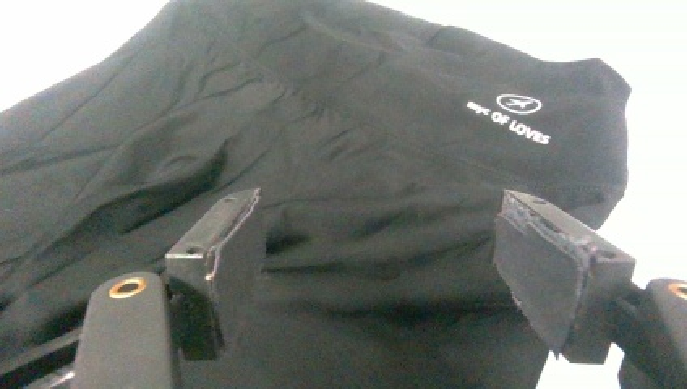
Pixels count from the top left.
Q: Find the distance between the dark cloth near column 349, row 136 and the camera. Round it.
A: Looks like 21 centimeters.
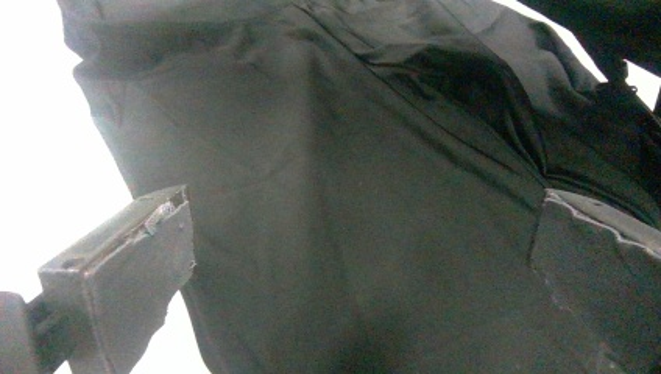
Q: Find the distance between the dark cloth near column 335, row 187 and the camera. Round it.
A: Looks like 18 centimeters.
